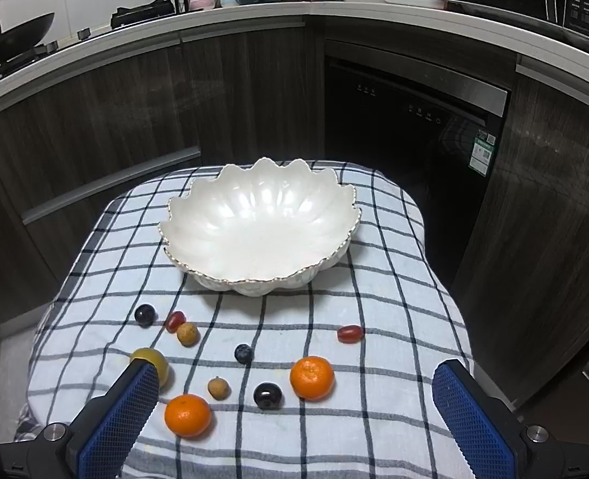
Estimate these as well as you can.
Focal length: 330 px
The camera sees point [540, 169] at a depth of 43.2cm.
A straight line from point [297, 241] to point [526, 285] would be 44.9cm long.
Straight-line distance, point [438, 20] to point [87, 222]: 101.4cm.
The picture puts point [326, 425] at a depth of 28.4cm.
